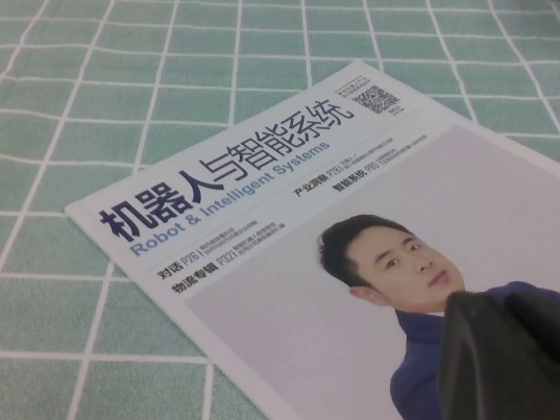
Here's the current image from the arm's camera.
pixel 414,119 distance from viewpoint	38.5 cm
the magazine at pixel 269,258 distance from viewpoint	29.3 cm
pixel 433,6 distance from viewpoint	50.8 cm
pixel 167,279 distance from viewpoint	28.1 cm
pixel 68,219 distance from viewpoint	30.7 cm
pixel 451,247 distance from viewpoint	30.3 cm
